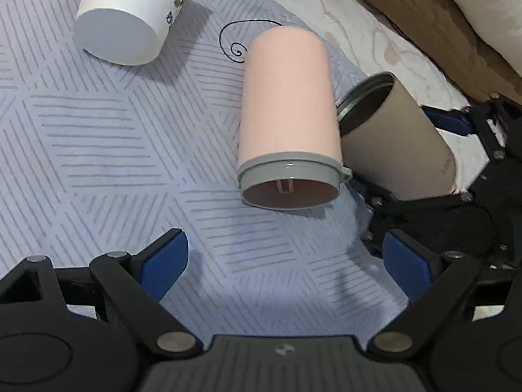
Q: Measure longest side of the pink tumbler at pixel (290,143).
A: 11.7 centimeters
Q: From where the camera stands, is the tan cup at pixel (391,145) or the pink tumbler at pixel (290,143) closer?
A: the pink tumbler
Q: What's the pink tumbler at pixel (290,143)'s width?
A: 5.9 centimeters
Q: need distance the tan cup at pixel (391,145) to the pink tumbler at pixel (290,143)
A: 8.7 centimeters
